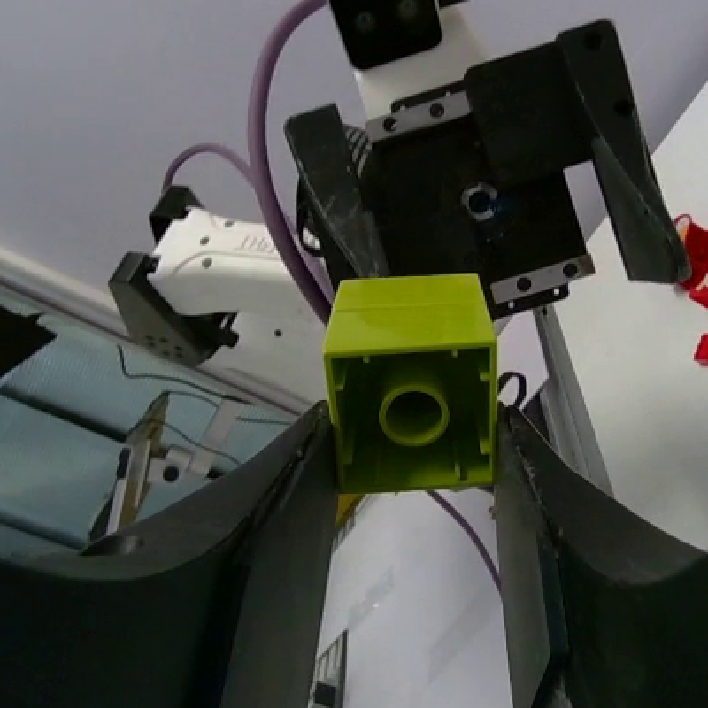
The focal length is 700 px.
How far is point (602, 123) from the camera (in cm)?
25.1
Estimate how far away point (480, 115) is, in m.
0.280
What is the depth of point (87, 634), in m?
0.047
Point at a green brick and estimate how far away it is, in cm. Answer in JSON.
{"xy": [411, 384], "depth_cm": 13.0}
